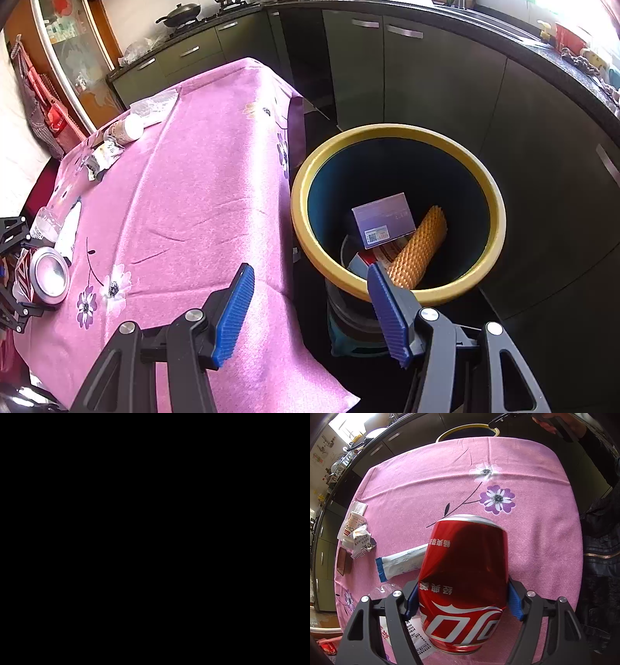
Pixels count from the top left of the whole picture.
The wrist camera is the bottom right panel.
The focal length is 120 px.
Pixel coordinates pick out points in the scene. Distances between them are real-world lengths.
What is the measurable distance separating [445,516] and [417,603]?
0.11 metres

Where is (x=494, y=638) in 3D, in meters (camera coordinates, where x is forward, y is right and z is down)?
(0.100, 0.036, 0.113)

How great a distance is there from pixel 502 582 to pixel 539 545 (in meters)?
0.07

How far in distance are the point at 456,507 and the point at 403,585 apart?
0.436ft

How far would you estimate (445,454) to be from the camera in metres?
0.20

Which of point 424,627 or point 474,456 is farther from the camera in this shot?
point 474,456

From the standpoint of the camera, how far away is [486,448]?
0.592ft

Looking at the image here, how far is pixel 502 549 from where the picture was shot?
3.24 inches

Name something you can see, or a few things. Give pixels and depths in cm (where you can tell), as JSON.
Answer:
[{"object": "crumpled carton", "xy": [361, 542], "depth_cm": 15.8}, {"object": "yellow-rimmed bin", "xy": [466, 429]}, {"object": "clear bottle", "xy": [414, 636]}, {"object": "pink table", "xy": [533, 533], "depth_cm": 12.3}, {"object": "white tube", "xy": [401, 562], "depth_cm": 12.4}, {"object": "red can", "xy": [463, 583], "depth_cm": 7.6}]

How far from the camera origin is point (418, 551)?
12.2 centimetres

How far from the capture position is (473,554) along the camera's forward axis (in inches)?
3.00

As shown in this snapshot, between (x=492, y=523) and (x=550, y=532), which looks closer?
(x=492, y=523)

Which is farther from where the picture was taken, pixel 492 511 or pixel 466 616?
pixel 492 511

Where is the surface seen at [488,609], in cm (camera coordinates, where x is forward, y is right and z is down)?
(7.5, 1.8, 4.9)

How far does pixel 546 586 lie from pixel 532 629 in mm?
84

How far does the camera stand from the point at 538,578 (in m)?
0.11

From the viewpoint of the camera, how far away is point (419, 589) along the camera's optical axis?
0.252 ft

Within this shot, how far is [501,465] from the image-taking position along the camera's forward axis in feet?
0.53
